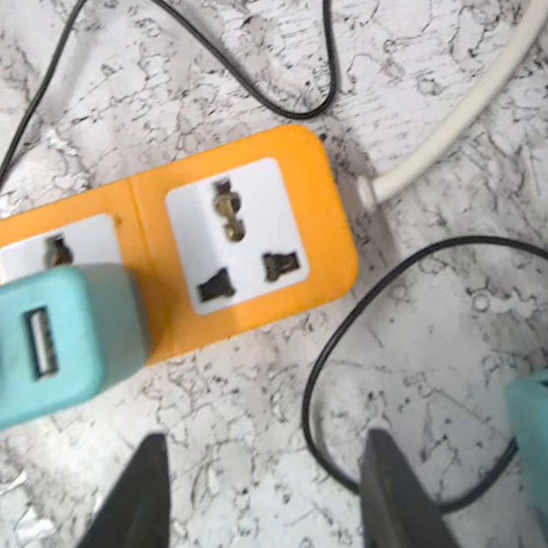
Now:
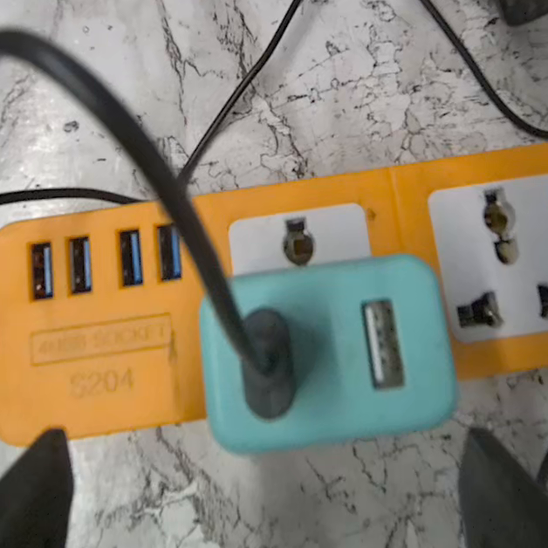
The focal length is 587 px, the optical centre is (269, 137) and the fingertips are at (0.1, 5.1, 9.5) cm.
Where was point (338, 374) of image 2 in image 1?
[3, 375]
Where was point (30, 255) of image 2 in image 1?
out of view
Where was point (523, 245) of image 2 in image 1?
[248, 223]
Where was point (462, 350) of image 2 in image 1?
[196, 322]
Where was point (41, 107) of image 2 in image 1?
out of view
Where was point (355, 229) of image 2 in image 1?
[106, 236]
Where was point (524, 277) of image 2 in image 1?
[251, 250]
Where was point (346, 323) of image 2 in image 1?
[10, 332]
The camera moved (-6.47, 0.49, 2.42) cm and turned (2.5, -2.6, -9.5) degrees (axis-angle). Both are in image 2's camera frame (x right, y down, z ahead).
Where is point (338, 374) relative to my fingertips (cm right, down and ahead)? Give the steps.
In image 1: (3, 375)
Lens distortion: small
Without the rotation = (3, 375) rotated by (-2.5, 2.6, 9.5) degrees = (-7, 355)
Disparity in x = -7 - 338 = -345 px
Pixels from centre = -7 - 269 = -276 px
Depth = (focal length * move right - pixels from centre * move ahead) / disparity = (587 * (-6.47) - (-276) * 2.42) / (-345) = (-3797.89 - (-667.92)) / (-345) = -3129.97 / (-345) = 9.1 cm
Right of the camera ~ 1.1 cm
Down from the camera ~ 3.4 cm
Offset = (right, down, depth) - fingertips = (1.1, 3.4, 9.1) - (0.1, 5.1, 9.5) = (1.0, -1.7, -0.4) cm
Between the fingers? maybe
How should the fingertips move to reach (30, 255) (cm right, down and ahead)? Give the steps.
In image 1: out of view, so can't triangulate
Depth ~ 14.6 cm
Right of the camera ~ -6.0 cm
Down from the camera ~ 2.7 cm
Offset = (right, down, depth) - fingertips = (-6.0, 2.7, 14.6) - (0.1, 5.1, 9.5) = (-6.1, -2.4, 5.1) cm
Between the fingers? no
